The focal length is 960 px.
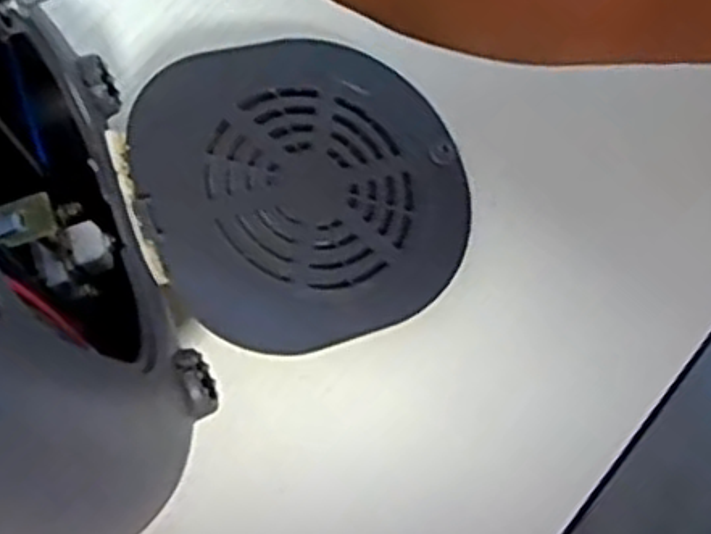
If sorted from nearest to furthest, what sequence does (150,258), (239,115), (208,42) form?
(150,258)
(239,115)
(208,42)

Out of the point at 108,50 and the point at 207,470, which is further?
the point at 108,50

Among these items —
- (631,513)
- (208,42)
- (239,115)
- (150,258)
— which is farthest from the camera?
(631,513)

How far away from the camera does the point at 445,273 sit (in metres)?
0.32

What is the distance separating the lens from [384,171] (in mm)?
321

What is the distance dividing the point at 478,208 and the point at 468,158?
18mm

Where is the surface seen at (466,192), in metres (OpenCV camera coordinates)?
(0.038, -0.025, 0.329)

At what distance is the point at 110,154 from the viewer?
0.29 metres

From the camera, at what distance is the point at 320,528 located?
317mm

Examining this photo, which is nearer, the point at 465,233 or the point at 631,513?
the point at 465,233

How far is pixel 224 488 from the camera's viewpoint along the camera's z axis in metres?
0.31

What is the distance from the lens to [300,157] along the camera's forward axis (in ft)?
1.02

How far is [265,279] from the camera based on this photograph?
0.967 ft

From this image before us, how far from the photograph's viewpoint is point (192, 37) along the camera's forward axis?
34.6 centimetres

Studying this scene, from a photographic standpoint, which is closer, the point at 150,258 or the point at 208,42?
the point at 150,258

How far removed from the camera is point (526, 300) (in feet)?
1.09

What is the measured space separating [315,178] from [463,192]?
0.05 m

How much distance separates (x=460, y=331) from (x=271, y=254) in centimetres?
7.2

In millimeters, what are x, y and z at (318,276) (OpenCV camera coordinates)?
(-12, 3, 302)

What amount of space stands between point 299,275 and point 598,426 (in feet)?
0.37

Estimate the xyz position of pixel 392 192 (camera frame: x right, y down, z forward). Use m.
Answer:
(0.012, -0.025, 0.319)

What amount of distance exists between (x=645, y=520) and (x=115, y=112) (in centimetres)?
34.6
